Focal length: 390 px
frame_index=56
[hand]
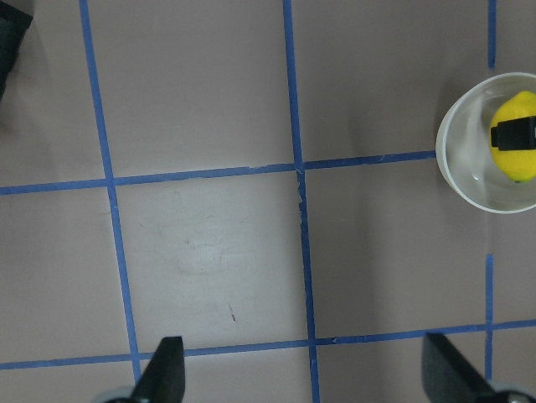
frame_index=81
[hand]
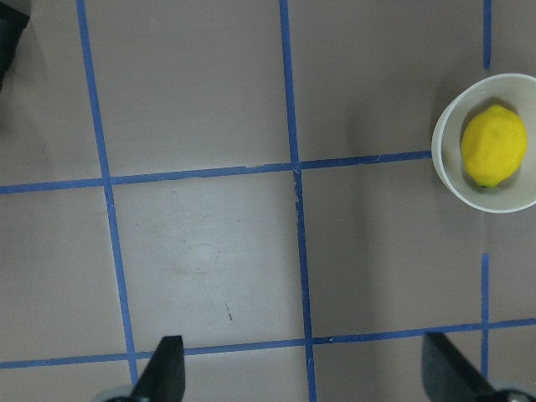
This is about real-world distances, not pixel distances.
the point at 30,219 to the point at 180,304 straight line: 21.8 cm
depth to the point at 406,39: 46.8 cm
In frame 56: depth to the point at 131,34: 46.1 cm
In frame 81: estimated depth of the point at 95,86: 47.0 cm
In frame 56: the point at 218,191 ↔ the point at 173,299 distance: 15.7 cm
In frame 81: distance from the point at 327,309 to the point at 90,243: 32.1 cm
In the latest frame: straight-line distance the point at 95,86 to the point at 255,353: 39.9 cm
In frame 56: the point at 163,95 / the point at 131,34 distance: 7.8 cm
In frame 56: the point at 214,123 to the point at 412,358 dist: 41.1 cm
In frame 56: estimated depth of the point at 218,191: 49.1 cm
